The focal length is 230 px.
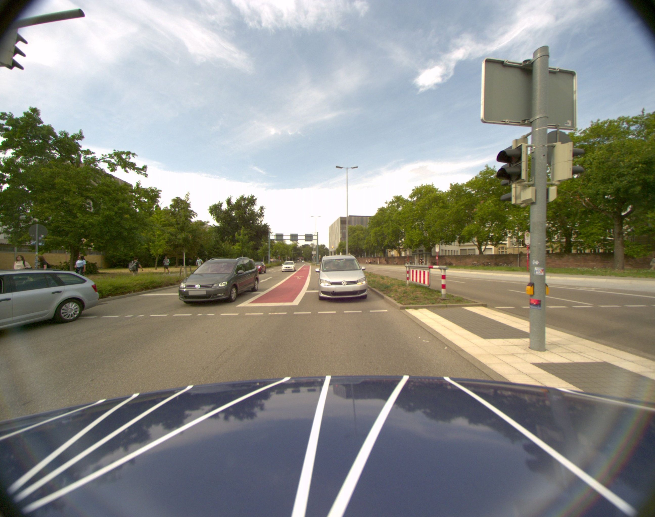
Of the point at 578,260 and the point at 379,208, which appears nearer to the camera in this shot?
the point at 578,260

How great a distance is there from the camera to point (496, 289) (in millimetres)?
10694

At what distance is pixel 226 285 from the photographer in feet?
27.2

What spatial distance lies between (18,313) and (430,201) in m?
58.9

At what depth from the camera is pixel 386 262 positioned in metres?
66.1

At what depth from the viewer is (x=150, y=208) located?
20069 millimetres

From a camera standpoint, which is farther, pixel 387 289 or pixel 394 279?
pixel 394 279

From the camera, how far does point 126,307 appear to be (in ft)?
28.9

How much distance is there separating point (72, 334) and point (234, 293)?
4.17 meters

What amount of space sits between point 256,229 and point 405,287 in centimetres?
5465

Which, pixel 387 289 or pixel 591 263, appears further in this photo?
pixel 591 263

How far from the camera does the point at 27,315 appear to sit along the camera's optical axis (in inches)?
208

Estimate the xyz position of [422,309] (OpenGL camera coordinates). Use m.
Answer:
(2.77, -1.42, -6.77)

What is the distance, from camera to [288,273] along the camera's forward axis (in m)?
27.2

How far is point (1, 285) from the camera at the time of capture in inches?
200

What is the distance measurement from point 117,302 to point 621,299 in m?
19.6

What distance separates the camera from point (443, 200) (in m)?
47.5

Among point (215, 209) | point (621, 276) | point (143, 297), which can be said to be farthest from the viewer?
point (215, 209)

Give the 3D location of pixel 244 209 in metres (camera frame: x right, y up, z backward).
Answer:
(-21.54, 13.11, -58.59)

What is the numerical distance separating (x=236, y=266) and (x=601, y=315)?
11657 mm

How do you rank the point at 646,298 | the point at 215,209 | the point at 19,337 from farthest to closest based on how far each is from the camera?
1. the point at 215,209
2. the point at 646,298
3. the point at 19,337

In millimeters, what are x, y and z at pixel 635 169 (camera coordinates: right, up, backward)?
(19838, 5932, -14897)

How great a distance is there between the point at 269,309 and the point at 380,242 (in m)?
57.3
